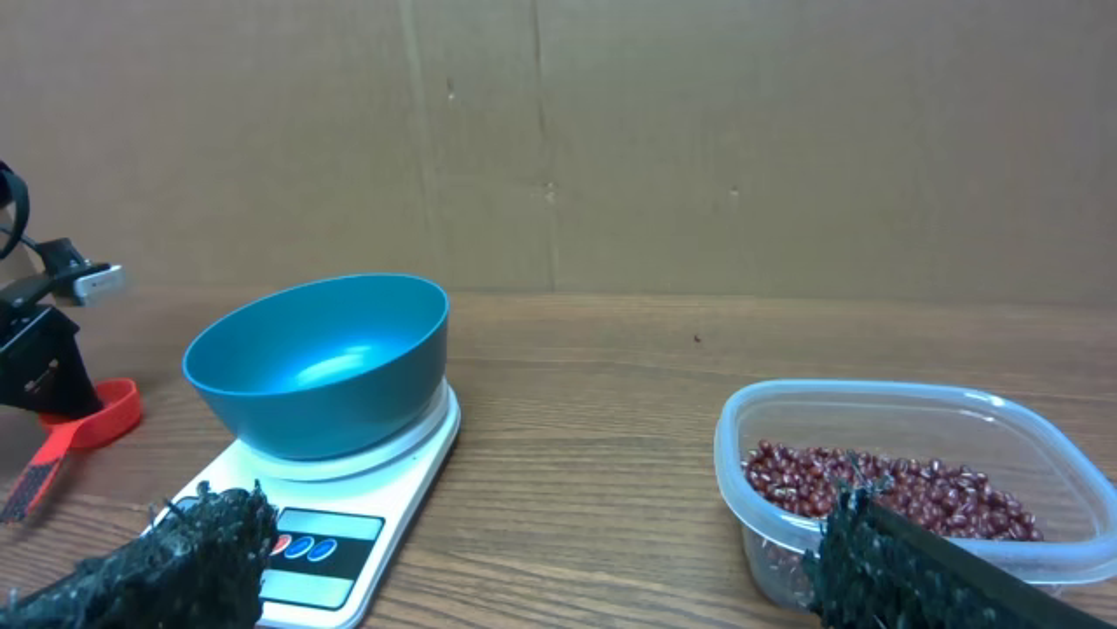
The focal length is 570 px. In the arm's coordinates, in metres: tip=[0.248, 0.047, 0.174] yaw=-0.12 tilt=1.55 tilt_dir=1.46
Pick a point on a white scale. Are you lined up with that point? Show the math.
White scale: pixel (351, 497)
Spot straight below the gripper: below the picture
Gap right in the picture ~ -0.134 m
Gap up in the picture ~ 0.184 m
Picture right, in the arm's axes = (cos(yaw), sin(yaw)) = (cos(-0.12), sin(-0.12)) = (0.993, -0.120)
Picture up, in the arm's axes = (-sin(yaw), cos(yaw)) = (0.120, 0.993)
Move = gap right * picture right + gap up * picture up = -0.134 * (0.993, -0.120) + 0.184 * (0.120, 0.993) = (-0.111, 0.199) m
New position = tip + move = (0.248, 0.047) + (-0.111, 0.199) = (0.137, 0.246) m
Distance to move = sqrt((-0.111)**2 + 0.199**2) = 0.228 m
Lined up (within 0.02 m)? 0.228 >= 0.02, so no
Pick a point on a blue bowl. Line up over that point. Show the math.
Blue bowl: pixel (316, 367)
Spot straight below the gripper: below the picture
Gap right in the picture ~ -0.195 m
Gap up in the picture ~ 0.301 m
Picture right, in the arm's axes = (cos(yaw), sin(yaw)) = (cos(-0.12), sin(-0.12)) = (0.993, -0.120)
Picture up, in the arm's axes = (-sin(yaw), cos(yaw)) = (0.120, 0.993)
Move = gap right * picture right + gap up * picture up = -0.195 * (0.993, -0.120) + 0.301 * (0.120, 0.993) = (-0.158, 0.322) m
New position = tip + move = (0.248, 0.047) + (-0.158, 0.322) = (0.090, 0.369) m
Distance to move = sqrt((-0.158)**2 + 0.322**2) = 0.359 m
Lined up before the move (within 0.02 m)? 0.359 >= 0.02, so no
